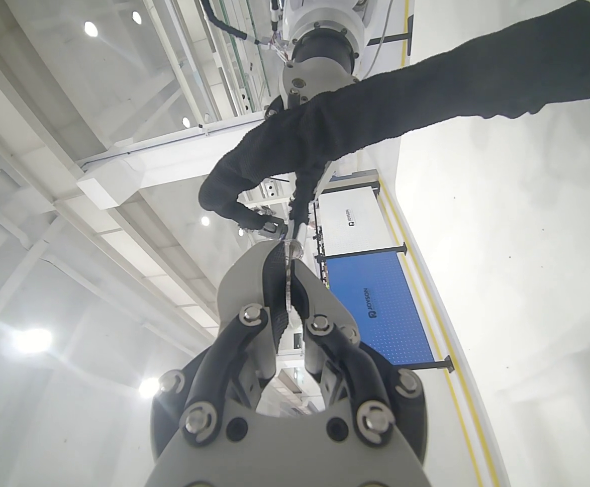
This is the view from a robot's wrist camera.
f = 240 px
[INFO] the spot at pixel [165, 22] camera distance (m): 4.02
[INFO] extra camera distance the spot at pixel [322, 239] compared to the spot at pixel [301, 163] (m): 3.56
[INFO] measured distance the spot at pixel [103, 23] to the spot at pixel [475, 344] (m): 5.58
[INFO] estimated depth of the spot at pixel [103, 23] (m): 3.37
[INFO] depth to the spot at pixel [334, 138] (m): 0.13
